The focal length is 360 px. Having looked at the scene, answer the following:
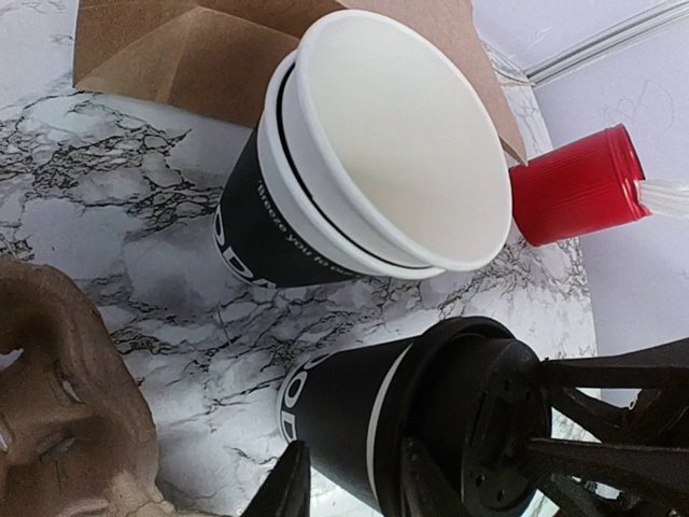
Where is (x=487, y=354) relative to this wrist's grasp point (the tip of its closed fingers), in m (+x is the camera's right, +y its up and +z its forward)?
(0.041, 0.026, 0.012)

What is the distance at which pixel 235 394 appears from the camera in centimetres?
17.3

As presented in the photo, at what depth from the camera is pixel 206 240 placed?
0.593 feet

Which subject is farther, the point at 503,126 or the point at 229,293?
the point at 503,126

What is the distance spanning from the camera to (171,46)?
5.79 inches

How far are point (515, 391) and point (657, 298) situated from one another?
1.884 ft

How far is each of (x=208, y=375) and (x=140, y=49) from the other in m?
0.171

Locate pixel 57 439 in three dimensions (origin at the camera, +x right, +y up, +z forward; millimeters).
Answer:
(-131, -78, 112)

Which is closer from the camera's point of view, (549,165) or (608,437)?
(608,437)

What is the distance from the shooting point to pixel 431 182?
14.4 cm

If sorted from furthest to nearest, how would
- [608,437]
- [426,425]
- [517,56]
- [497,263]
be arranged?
1. [517,56]
2. [497,263]
3. [608,437]
4. [426,425]

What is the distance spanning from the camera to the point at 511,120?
25.6 centimetres

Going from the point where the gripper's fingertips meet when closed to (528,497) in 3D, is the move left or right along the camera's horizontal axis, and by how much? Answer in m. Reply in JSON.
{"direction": "right", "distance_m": 0.066}

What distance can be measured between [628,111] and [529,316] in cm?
47.6

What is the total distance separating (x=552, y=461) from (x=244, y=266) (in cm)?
14.5

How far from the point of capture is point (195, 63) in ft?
0.524

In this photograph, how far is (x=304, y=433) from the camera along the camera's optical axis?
0.142 metres

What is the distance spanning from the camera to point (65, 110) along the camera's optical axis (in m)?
0.141

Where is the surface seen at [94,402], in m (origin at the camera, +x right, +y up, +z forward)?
(-0.096, -0.051, 0.106)

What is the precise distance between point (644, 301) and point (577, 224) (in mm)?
295

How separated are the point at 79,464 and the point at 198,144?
0.173 m

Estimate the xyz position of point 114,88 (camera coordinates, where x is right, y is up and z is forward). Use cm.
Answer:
(-13.0, 9.7, 15.4)

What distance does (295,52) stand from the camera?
0.315ft

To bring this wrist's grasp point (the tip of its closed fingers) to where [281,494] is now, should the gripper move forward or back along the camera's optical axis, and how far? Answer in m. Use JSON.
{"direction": "back", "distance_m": 0.028}

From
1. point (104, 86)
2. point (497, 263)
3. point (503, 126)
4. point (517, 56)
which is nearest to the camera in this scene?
point (104, 86)

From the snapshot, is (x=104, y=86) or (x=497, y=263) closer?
(x=104, y=86)

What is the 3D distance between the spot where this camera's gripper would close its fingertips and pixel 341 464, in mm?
25
